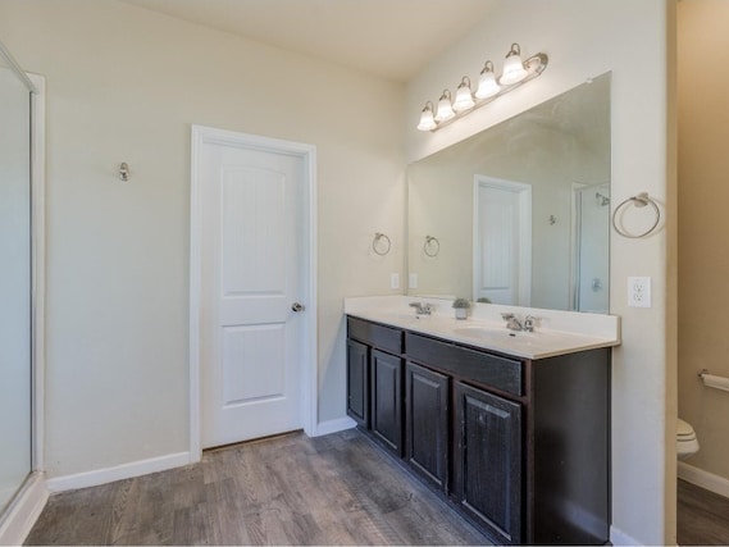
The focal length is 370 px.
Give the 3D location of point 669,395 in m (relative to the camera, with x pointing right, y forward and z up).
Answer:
(1.17, 1.48, -0.47)

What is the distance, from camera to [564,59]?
1831 mm

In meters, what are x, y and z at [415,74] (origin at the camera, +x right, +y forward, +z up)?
(0.38, 2.83, 1.51)

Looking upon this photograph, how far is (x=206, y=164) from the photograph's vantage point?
2295mm

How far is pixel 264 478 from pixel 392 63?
9.35 ft

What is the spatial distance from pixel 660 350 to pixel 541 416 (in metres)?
0.54

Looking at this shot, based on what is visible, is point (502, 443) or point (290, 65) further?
point (290, 65)

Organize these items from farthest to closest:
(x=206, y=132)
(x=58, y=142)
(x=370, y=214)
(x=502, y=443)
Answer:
(x=370, y=214) → (x=206, y=132) → (x=58, y=142) → (x=502, y=443)

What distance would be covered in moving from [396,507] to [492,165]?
1985 millimetres

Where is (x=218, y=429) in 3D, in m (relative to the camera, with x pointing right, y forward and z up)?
(-0.96, 2.36, -1.02)

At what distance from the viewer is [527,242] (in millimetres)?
2127

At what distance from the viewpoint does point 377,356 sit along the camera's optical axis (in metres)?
2.32

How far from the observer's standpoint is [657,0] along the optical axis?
1.48 m

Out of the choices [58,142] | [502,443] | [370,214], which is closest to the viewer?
[502,443]

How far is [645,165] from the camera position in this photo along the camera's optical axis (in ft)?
5.00

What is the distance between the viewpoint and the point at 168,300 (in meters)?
2.12

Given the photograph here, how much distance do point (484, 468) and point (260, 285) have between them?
1.69 metres

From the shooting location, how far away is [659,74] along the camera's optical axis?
1.48m

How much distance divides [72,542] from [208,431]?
0.85m

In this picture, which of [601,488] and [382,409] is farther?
[382,409]

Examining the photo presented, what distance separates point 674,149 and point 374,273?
5.94 feet

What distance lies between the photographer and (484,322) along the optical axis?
88.4 inches

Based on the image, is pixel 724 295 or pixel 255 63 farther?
pixel 255 63
